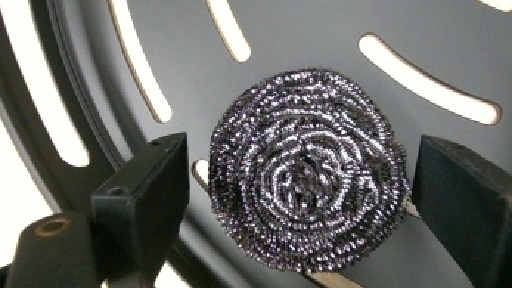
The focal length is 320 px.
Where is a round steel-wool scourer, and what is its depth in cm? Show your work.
Pixel: (310, 191)
Opposite edges: (253, 88), (356, 260)
Apparent span = sqrt((356 - 253)^2 + (260 - 88)^2) = 200 px
True span ≈ 5.5 cm
Distance = focal length * true span / apparent span = 320 * 5.5 / 200 = 8.8 cm
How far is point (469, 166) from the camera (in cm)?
7.3
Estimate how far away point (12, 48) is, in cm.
14.2
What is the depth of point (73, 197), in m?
0.121
